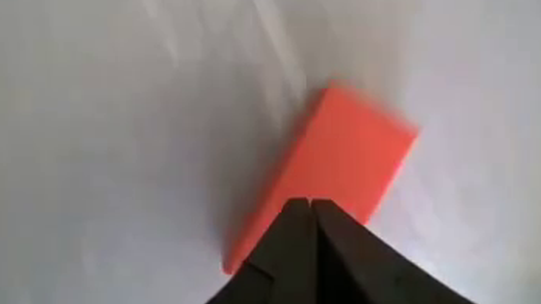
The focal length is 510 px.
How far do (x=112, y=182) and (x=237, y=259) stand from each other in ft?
0.140

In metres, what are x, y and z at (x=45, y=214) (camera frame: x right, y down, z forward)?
(-0.065, 0.018, 0.144)

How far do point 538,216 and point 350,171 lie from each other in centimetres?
6.8

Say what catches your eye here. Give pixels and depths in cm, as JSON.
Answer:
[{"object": "red block", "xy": [327, 176], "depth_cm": 14.2}]

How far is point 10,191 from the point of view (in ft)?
0.466

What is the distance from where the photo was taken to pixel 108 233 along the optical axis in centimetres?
14.7

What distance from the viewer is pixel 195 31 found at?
145mm

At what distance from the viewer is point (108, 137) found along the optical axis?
0.144m

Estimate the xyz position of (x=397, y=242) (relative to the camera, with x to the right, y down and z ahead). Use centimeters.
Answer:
(3.9, 2.8, 15.9)

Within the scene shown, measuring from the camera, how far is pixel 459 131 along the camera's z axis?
0.158m

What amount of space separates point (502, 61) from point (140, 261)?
0.126m

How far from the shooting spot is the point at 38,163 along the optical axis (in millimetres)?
142

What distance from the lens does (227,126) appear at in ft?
0.487

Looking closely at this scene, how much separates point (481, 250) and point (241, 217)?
0.077 m

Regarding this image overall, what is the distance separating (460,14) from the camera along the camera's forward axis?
155 millimetres
